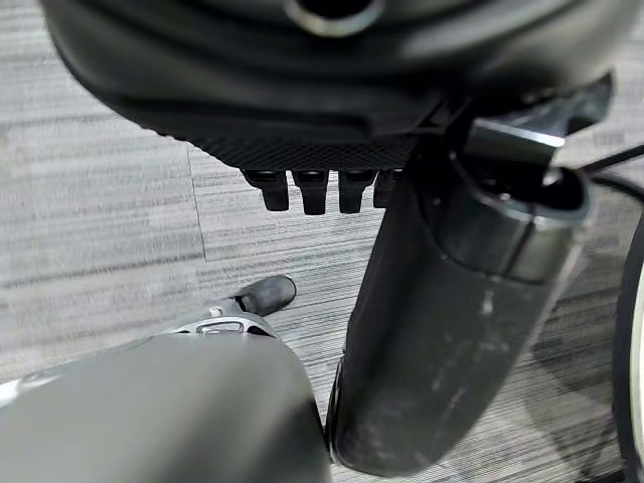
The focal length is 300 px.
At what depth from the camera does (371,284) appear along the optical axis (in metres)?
0.066

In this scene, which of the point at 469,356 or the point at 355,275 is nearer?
the point at 469,356

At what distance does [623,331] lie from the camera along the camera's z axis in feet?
1.126

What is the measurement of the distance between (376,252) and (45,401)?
0.103 metres

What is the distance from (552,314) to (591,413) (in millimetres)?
247

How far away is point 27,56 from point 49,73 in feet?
0.184

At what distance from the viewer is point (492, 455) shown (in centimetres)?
66.4

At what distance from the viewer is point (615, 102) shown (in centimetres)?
79.8

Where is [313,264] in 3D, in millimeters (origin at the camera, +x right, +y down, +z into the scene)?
(-50, 19, 625)

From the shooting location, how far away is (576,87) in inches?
1.80

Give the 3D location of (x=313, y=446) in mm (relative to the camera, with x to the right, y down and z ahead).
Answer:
(-8, 60, 97)

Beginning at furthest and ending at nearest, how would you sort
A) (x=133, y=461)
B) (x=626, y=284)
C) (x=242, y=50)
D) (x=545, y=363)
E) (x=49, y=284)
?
(x=545, y=363), (x=49, y=284), (x=626, y=284), (x=133, y=461), (x=242, y=50)

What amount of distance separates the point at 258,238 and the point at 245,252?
0.119 ft

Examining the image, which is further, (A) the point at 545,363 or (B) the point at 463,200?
(A) the point at 545,363

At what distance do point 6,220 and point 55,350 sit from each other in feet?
0.812

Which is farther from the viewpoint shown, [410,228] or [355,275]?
[355,275]

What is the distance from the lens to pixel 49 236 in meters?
0.547

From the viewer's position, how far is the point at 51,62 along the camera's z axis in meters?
0.568

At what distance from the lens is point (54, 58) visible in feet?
1.869

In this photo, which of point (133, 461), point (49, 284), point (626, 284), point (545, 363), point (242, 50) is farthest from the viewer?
point (545, 363)

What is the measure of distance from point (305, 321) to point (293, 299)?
51 mm

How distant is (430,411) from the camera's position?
0.214ft

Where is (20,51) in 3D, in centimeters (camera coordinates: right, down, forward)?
(-60.2, -38.6, 56.0)
